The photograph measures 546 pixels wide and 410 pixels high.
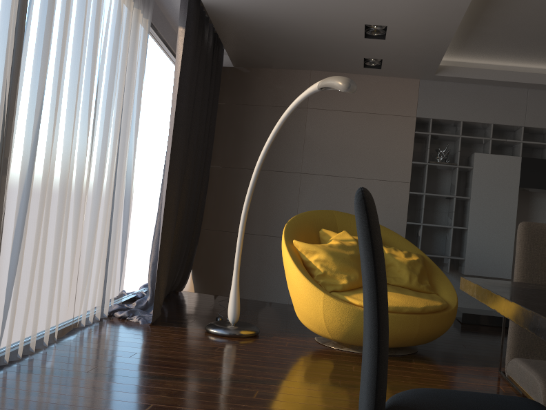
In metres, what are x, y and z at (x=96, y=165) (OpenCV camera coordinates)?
(-1.19, -0.27, 4.28)

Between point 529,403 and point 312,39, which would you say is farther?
point 312,39

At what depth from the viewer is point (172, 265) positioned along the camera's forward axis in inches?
221

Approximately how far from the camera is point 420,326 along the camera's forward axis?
4.17 m

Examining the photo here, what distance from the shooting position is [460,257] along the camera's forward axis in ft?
21.0

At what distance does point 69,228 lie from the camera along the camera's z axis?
3.92 metres

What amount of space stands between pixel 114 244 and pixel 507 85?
417 cm

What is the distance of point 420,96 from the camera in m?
6.30

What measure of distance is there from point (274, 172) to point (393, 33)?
84.8 inches

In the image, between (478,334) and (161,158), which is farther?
(161,158)

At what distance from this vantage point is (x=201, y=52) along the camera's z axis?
18.3 ft

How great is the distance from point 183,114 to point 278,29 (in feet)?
3.63

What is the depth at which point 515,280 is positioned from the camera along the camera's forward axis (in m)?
2.17

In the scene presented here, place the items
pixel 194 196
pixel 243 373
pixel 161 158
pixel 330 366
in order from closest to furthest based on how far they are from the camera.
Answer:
pixel 243 373 → pixel 330 366 → pixel 194 196 → pixel 161 158

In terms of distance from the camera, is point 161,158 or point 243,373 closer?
point 243,373

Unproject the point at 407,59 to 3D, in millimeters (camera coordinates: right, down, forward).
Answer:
(1273, -1372, 5638)

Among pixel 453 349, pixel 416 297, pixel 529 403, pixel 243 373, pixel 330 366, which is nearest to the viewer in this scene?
pixel 529 403

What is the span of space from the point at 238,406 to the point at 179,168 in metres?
2.56

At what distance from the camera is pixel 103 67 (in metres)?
4.22

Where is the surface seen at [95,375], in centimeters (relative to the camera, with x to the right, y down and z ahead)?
(-90, 87, 320)

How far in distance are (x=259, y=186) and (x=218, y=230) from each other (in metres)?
0.77

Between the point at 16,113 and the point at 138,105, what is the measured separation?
6.55 ft

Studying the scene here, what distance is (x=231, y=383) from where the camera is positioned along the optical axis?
3228 millimetres
